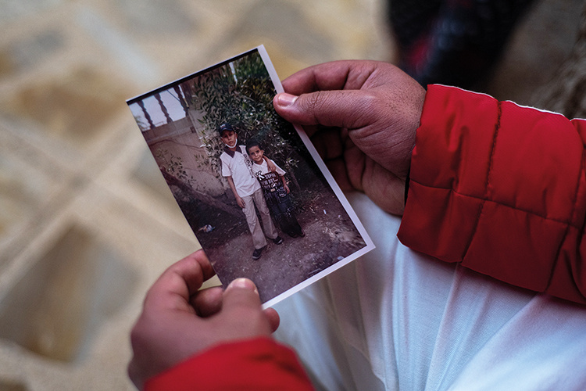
<question>How much distance separates the camera from the photograph at (248, 177)? Give it in centimetres.</question>
<answer>29.0 centimeters.</answer>
<question>Camera-to-pixel (187, 106) range? Give it in centimetres.</question>
<answer>28.9 centimeters.</answer>
<question>What depth does the camera see pixel (484, 294) at? Give it in centimetres.</question>
<answer>27.2 centimeters.</answer>
<question>What is the distance between the camera and pixel (395, 79)? Give it in centimetres.</question>
<answer>30.3 centimeters.</answer>
<question>Distance from camera to pixel (298, 152): does it exceed 70 centimeters? Write 1 for yes and 0 for no.</question>
<answer>0</answer>
